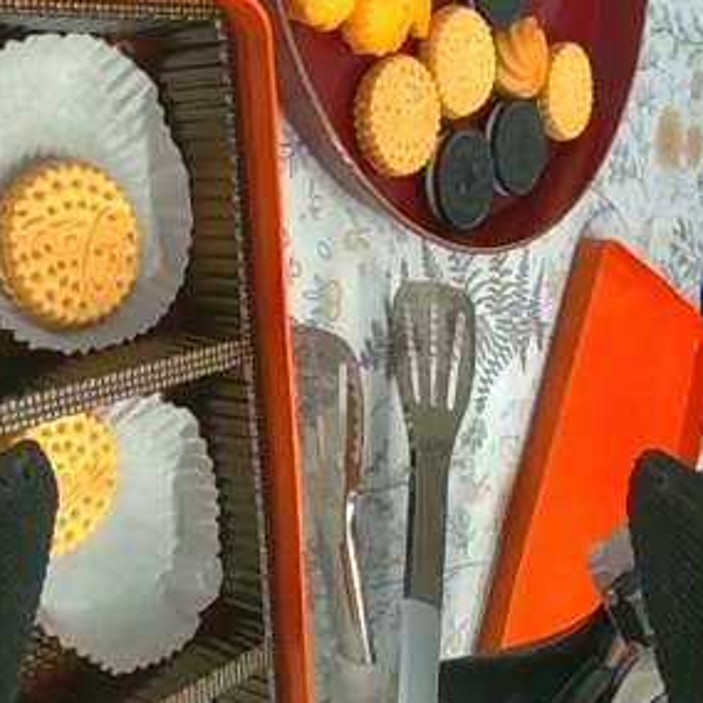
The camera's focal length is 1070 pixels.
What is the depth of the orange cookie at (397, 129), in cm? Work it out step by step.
Actual size ≈ 4.7 cm
Edge pixels: (397, 55), (397, 174)
Apparent size = 174 − 55 = 119 px
Depth = focal length × actual size / apparent size = 1070 × 4.7 / 119 = 42.3 cm
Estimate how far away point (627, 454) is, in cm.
66.3
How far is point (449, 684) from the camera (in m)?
0.478
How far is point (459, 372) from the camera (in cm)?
50.5
